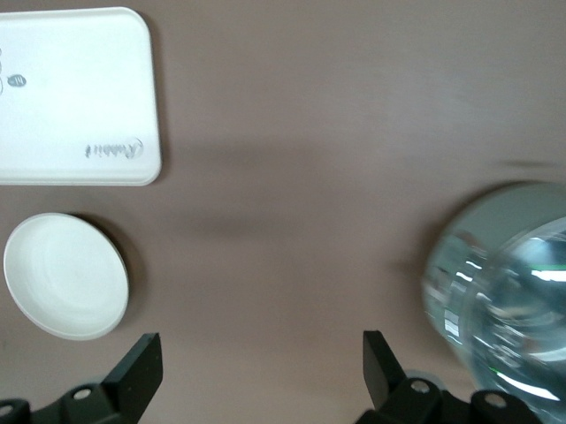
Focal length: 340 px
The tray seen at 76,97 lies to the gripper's left.
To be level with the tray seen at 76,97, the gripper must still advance 31 centimeters.
